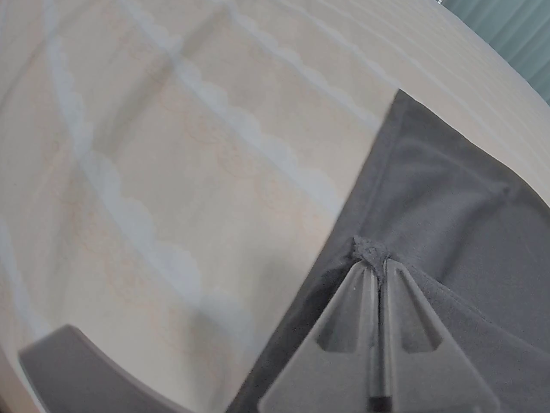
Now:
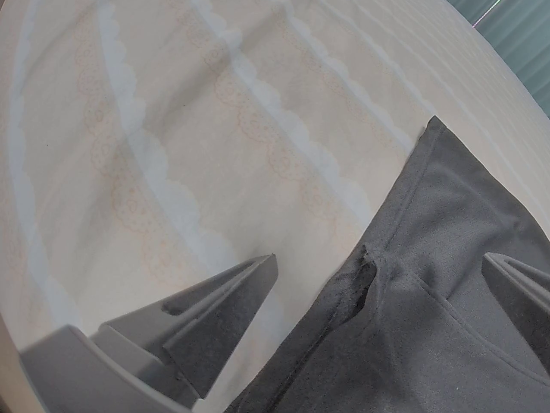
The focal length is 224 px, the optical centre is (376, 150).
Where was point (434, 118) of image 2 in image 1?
[399, 91]
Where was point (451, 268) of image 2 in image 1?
[440, 246]
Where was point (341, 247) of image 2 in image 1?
[309, 241]
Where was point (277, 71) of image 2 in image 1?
[223, 69]
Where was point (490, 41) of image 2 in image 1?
[457, 13]
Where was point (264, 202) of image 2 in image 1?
[219, 205]
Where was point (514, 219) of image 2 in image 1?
[504, 185]
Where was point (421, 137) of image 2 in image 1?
[388, 113]
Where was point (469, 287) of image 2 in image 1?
[464, 264]
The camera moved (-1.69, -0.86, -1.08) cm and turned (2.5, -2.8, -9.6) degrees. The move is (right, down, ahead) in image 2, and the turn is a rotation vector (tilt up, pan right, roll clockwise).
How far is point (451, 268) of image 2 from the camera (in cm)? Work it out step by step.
Same point in image 1: (440, 246)
Lens distortion: too large to triangulate
Depth by eye ~ 13.8 cm
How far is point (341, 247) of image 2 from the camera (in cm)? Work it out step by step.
Same point in image 1: (309, 241)
Lens distortion: too large to triangulate
Depth by eye ~ 11.6 cm
